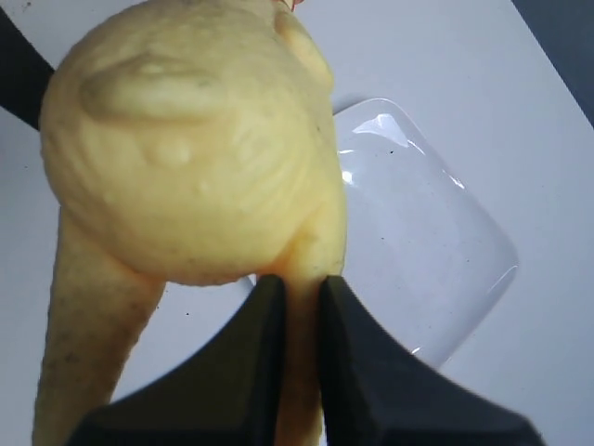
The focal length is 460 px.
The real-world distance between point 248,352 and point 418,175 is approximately 42.9cm.
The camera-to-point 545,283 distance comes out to 49.5cm.
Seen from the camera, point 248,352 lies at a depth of 7.8cm.
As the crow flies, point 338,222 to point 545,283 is 45.7cm.
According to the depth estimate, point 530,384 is 45.0cm from the camera.
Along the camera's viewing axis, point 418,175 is 48.0cm out.
